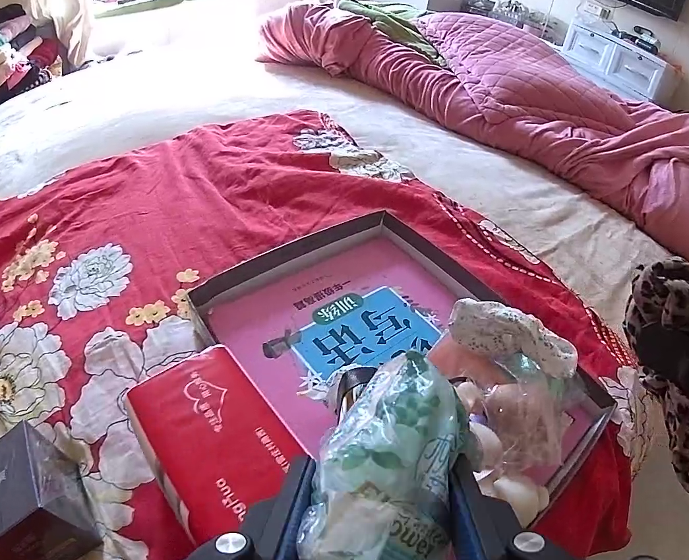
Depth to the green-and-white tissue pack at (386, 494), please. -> About 8.3cm.
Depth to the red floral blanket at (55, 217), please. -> About 45.4cm.
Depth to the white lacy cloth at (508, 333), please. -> About 25.9cm.
